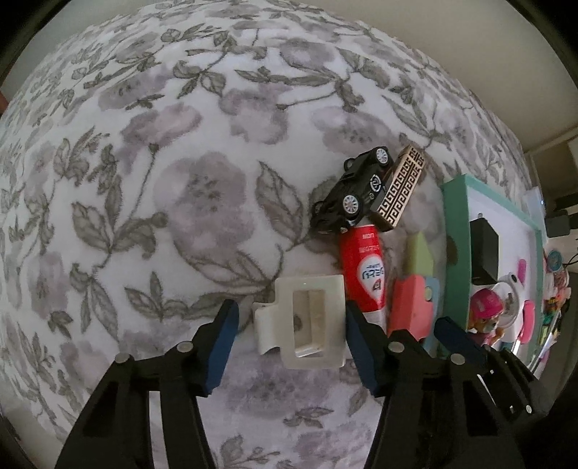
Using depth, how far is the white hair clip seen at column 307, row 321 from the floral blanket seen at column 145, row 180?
about 13.8 centimeters
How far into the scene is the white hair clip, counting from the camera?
about 11.3 centimeters
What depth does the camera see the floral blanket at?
about 12.3 centimeters
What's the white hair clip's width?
about 4.5 centimeters
